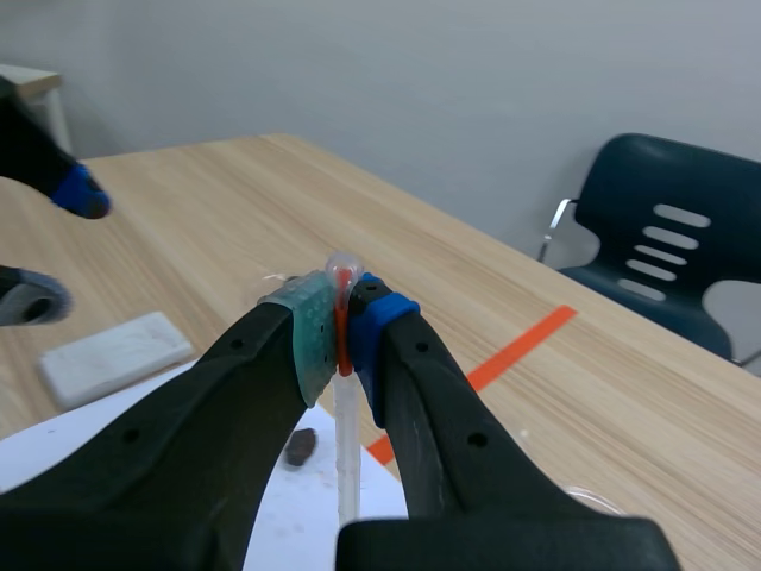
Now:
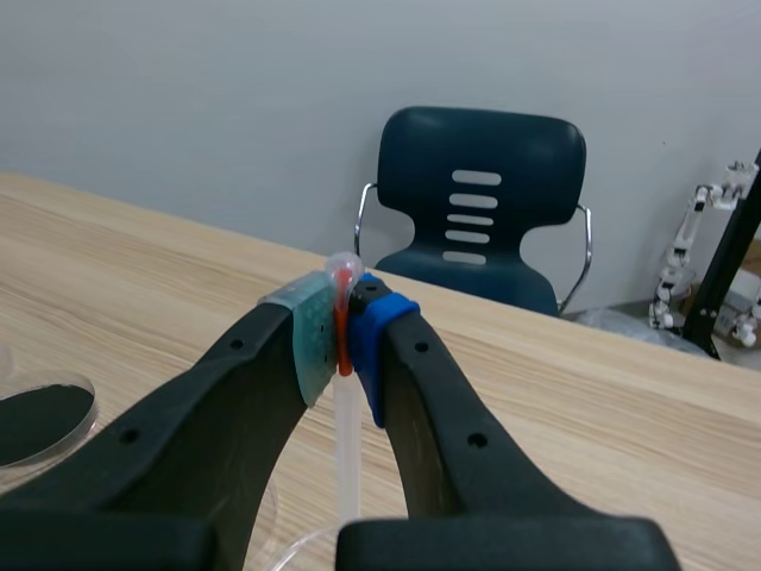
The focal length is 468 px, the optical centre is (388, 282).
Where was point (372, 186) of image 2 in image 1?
[572, 201]
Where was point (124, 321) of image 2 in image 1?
[397, 283]
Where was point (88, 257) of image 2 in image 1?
[361, 221]
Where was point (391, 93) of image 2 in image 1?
[616, 116]
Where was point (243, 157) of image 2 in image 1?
[457, 148]
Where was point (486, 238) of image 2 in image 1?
[672, 277]
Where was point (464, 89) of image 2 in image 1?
[693, 125]
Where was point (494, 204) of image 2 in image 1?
[693, 245]
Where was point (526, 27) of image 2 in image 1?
out of view
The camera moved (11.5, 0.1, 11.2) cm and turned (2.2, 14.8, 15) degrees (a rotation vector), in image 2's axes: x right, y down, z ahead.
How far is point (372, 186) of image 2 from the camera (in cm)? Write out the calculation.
In image 1: (572, 201)
Lens distortion: small
With the camera's turn undone = (572, 201) rotated by (-2.2, -14.8, -15) degrees = (421, 197)
Parallax in x = 421 − 372 = 49 px
Pixels from centre = 421 − 388 = 33 px
Depth = (focal length × move right − pixels from centre × move ahead) ÷ parallax = (468 × 11.5 − 33 × 11.2) ÷ 49 = (5382 − 369.6) ÷ 49 = 5012.4 ÷ 49 = 102.3 cm
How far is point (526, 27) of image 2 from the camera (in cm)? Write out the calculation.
In image 1: out of view, so can't triangulate
Estimated depth ≈ 96.8 cm
